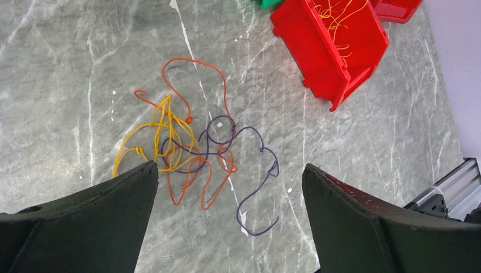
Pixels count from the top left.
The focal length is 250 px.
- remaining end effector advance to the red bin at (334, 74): 0.198 m
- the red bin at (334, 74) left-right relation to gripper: Right
